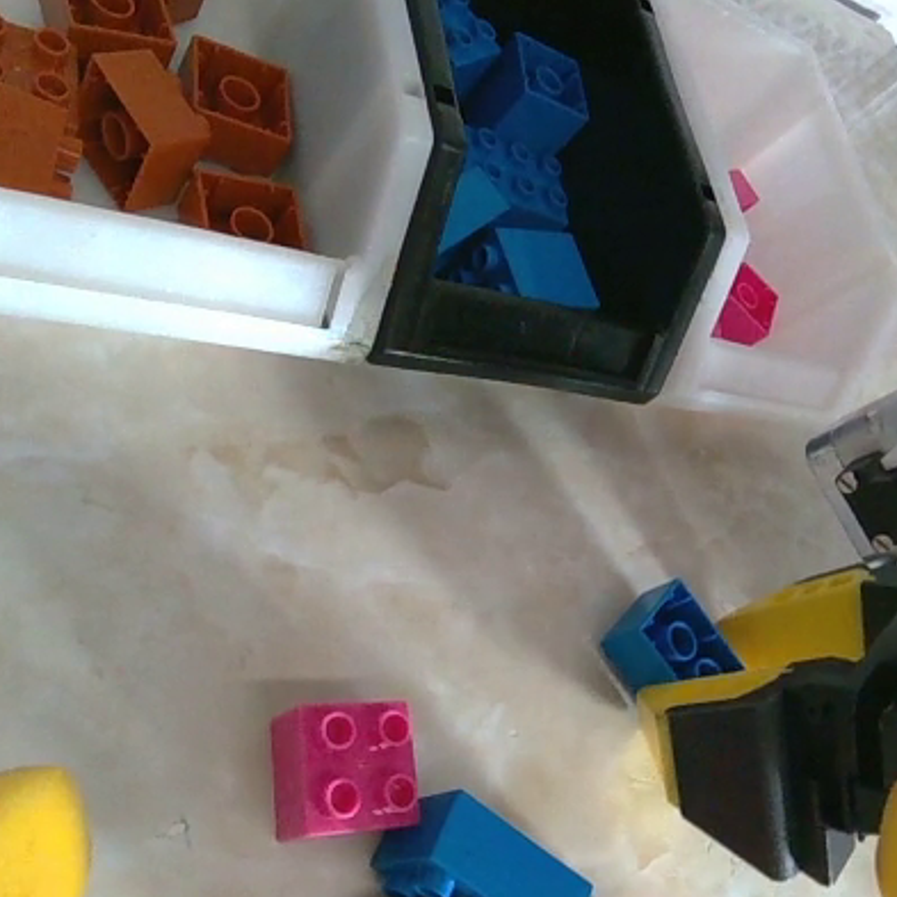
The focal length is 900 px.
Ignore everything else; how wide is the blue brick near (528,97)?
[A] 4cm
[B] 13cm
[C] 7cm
[A] 4cm
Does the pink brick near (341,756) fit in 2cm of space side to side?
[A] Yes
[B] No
[B] No
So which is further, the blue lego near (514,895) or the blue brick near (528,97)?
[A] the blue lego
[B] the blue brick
[B] the blue brick
